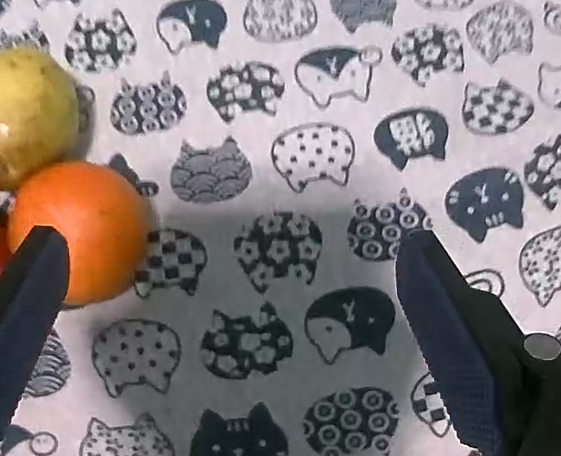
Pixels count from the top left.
[INFO] true distance pixel (x=248, y=403) to pixel (x=450, y=104) (mm): 178
[INFO] pixel (x=70, y=198) depth from viewpoint (mm): 203
[INFO] camera range to pixel (x=145, y=408) (mm): 225
